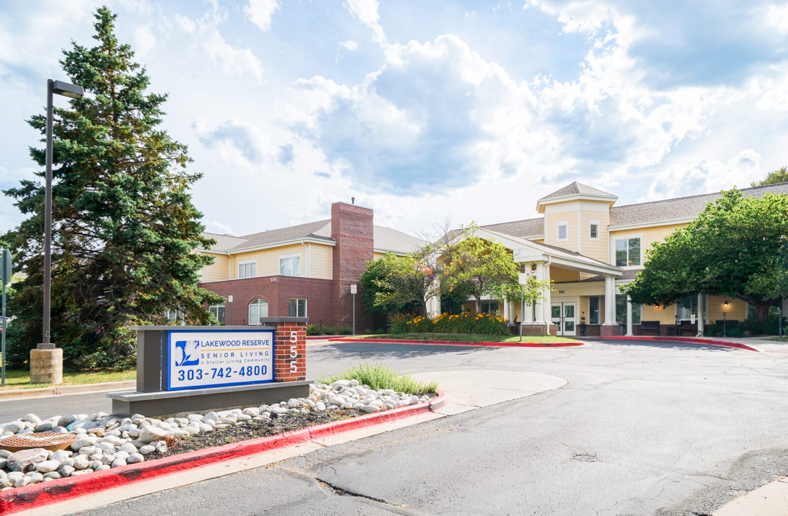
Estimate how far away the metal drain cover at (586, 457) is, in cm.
614.8
